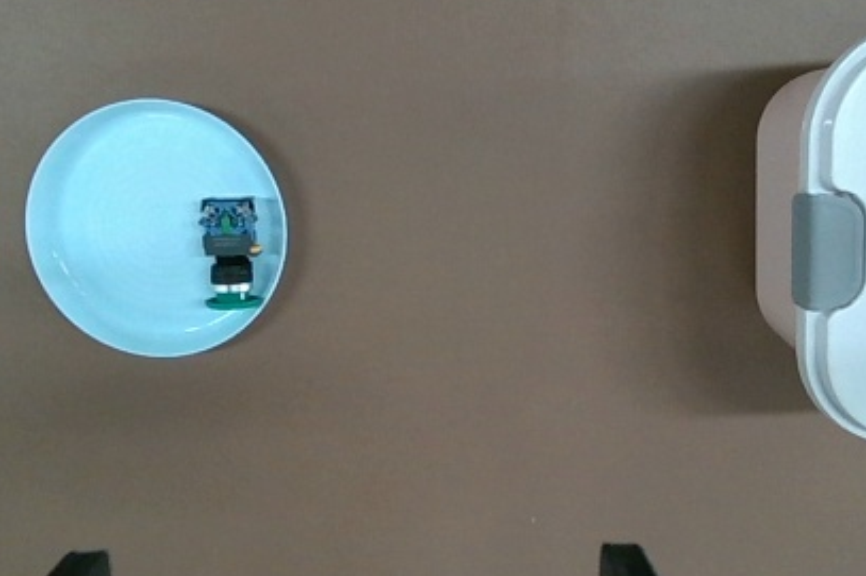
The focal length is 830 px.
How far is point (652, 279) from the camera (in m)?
0.605
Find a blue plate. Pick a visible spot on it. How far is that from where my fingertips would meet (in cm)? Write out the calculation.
Where the fingertips would meet: pixel (361, 560), depth ~ 16.4 cm
Blue plate: pixel (120, 185), depth ~ 59.0 cm
Forward = object depth - fingertip depth = 59.0 - 16.4 = 42.6 cm
Right of the fingertips ~ -20.0 cm
Down from the fingertips ~ -10.8 cm
Straight-line distance = sqrt(forward**2 + right**2 + down**2) = sqrt(42.6**2 + (-20.0)**2 + (-10.8)**2) = 48.3 cm
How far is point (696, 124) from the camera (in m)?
0.584
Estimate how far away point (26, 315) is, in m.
0.611
